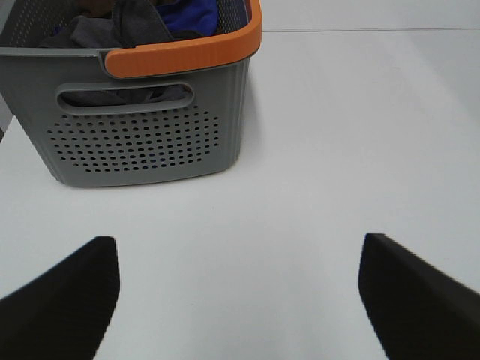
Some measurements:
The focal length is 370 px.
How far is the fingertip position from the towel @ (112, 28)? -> about 431 mm
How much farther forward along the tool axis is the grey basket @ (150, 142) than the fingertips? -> about 277 mm
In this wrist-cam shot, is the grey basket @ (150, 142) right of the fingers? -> nope
